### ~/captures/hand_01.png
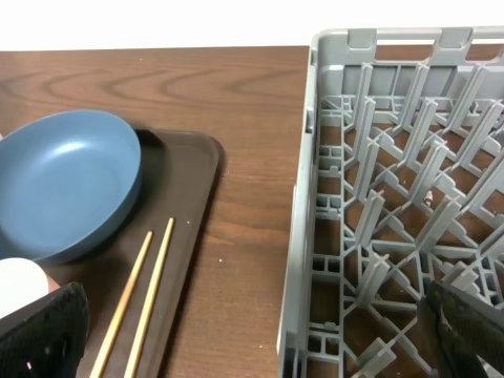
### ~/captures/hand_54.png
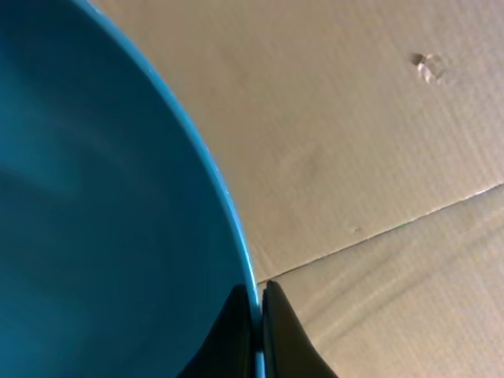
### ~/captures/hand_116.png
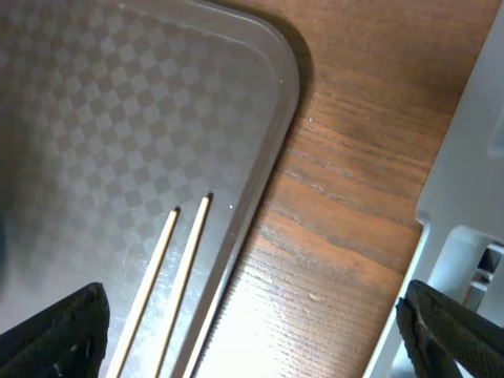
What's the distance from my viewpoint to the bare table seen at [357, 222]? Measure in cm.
21.6 centimetres

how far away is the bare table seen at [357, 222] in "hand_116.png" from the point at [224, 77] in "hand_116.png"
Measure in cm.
12.9 centimetres

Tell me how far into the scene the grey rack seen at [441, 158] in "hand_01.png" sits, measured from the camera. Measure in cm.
28.0 centimetres

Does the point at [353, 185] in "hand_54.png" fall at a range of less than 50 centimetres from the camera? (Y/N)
Y

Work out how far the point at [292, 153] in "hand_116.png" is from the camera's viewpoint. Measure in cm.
22.3 centimetres

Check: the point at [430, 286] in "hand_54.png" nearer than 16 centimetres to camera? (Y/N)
N

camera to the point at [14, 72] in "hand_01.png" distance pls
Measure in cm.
56.7 centimetres

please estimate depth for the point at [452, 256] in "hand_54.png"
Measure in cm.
28.8 centimetres

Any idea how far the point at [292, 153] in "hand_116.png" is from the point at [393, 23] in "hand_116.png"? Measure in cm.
10.0 centimetres

